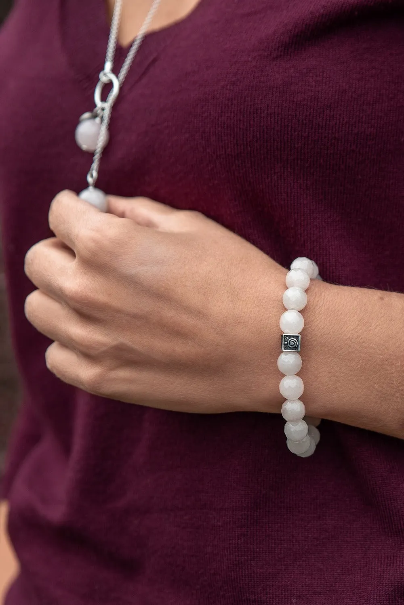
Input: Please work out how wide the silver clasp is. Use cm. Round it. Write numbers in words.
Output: one centimetre
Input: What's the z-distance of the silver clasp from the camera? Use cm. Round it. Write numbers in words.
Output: thirty-six centimetres
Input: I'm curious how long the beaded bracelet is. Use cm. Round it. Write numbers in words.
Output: seven centimetres
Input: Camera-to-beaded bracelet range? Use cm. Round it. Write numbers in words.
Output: thirty centimetres
